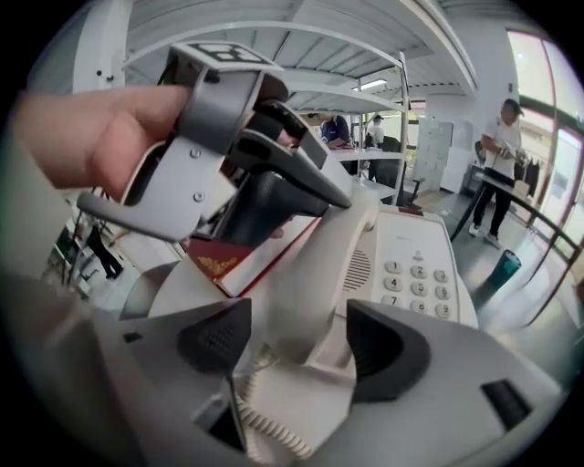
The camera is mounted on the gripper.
> Depth estimate for pixel (367, 185), please.
(A) 0.433 metres
(B) 0.923 metres
(C) 1.347 metres
(D) 0.632 metres
(C) 1.347 metres
> In terms of distance to the camera, which is greater: pixel (407, 254) or pixel (352, 120)?
(A) pixel (407, 254)
(B) pixel (352, 120)
(B) pixel (352, 120)
> the camera and pixel (210, 170) less than 0.2 metres apart?
(A) Yes
(B) No
(A) Yes
> Estimate the camera's range to pixel (283, 107).
(A) 0.046 metres
(B) 0.177 metres
(C) 0.347 metres
(D) 0.091 metres
(D) 0.091 metres
> What is the distance between pixel (367, 185) and pixel (420, 284), measured point to point?
(A) 1.501 metres
(B) 2.394 metres
(C) 0.941 metres
(A) 1.501 metres
